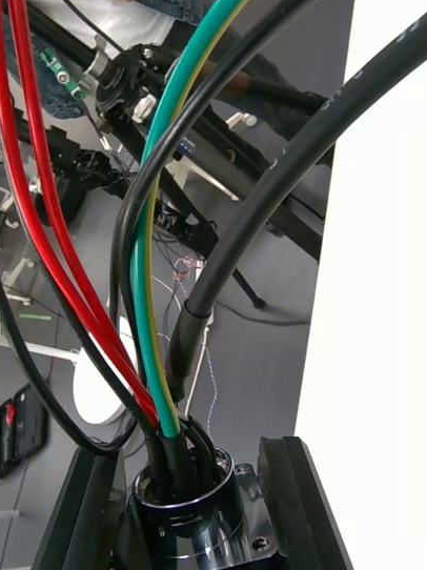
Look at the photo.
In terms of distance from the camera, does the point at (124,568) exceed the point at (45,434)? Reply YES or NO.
NO.
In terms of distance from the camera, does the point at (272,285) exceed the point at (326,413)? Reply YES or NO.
YES.
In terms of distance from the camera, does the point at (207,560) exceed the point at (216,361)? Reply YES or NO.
NO.
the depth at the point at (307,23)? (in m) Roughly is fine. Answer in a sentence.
From the look of it, the point at (307,23) is 1.9 m from the camera.
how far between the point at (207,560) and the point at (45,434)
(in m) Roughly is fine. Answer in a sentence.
distance from the point at (207,560) to the point at (45,434) is roughly 2.9 m
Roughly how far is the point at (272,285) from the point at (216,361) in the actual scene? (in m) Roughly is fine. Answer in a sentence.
distance from the point at (272,285) to the point at (216,361) is roughly 0.4 m
